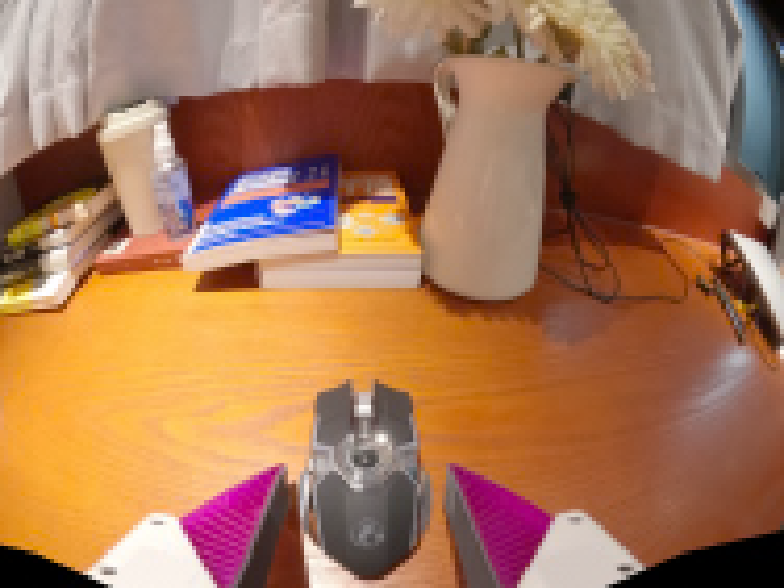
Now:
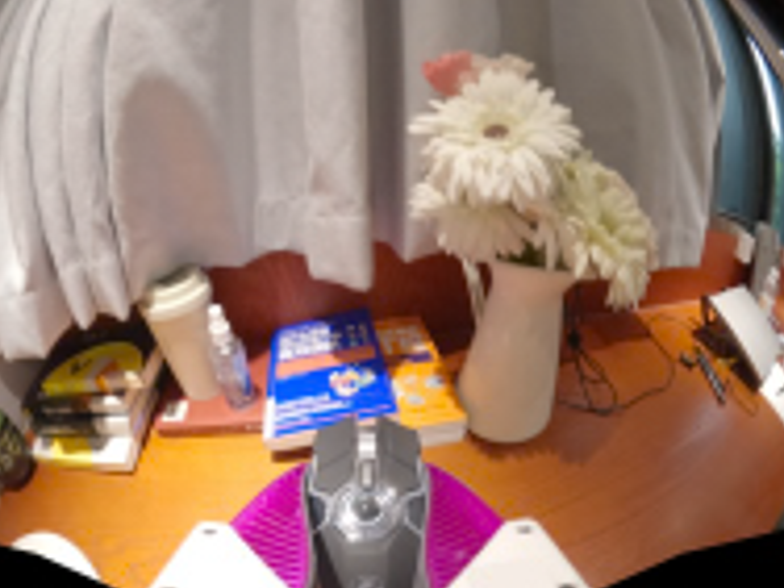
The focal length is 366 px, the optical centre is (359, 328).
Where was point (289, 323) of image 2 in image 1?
[253, 168]
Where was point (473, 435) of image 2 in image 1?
[432, 283]
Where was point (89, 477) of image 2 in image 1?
[26, 319]
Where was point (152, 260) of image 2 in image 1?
[114, 86]
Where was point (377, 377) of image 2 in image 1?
[322, 201]
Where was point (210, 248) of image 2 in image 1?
[174, 80]
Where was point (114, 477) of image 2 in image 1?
[46, 315]
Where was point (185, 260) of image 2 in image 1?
[148, 93]
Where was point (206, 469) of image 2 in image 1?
[129, 299]
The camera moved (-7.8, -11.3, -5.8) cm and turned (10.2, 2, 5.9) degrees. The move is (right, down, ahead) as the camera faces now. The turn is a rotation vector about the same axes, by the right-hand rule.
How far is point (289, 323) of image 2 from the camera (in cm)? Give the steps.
Match in image 1: (253, 168)
Lens distortion: too large to triangulate
Depth ≈ 54.1 cm
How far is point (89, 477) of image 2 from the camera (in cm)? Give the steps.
Match in image 1: (26, 319)
Lens distortion: too large to triangulate
Depth ≈ 35.4 cm
